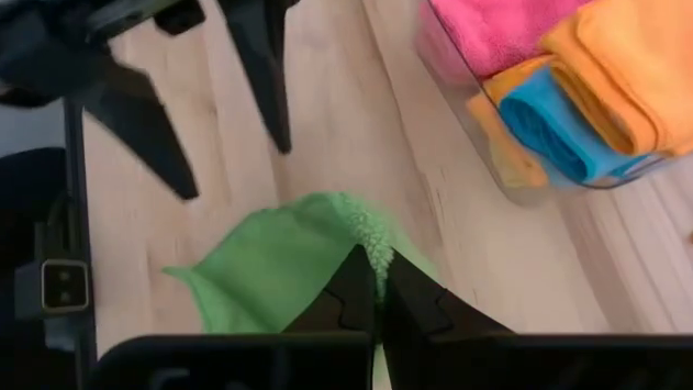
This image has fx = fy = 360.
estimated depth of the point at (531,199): 336 millimeters
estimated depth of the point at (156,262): 345 millimeters
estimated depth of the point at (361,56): 387 millimeters
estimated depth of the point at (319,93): 380 millimeters
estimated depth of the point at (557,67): 235 millimeters
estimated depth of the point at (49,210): 351 millimeters
